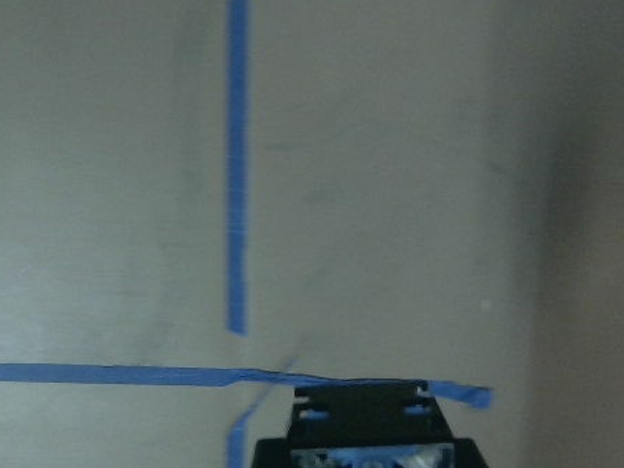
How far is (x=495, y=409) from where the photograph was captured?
0.339 m

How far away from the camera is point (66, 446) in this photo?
0.328 m

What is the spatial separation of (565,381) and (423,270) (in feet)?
0.328

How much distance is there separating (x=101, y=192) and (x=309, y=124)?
106mm

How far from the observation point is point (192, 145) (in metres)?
0.311

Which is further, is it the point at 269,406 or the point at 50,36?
the point at 269,406

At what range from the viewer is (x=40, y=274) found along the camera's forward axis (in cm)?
31.6

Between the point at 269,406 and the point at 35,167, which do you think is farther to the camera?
the point at 269,406

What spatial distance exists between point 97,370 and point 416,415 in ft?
0.735

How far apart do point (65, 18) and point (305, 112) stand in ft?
0.391

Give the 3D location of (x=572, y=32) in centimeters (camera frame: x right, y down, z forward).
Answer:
(12.8, -9.9, 31.5)

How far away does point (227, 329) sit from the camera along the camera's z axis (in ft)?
1.065

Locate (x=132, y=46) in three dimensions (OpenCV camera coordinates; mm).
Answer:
(-84, -89, 303)

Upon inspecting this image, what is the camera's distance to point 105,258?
316 mm

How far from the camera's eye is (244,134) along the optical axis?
1.024 feet

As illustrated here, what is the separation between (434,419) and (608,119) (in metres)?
0.238

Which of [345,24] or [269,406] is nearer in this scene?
[345,24]

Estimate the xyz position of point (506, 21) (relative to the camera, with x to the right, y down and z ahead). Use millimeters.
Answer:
(94, -103, 312)

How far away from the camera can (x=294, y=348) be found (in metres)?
0.328

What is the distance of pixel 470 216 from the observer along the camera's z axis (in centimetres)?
32.4

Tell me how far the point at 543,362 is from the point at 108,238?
0.234 meters
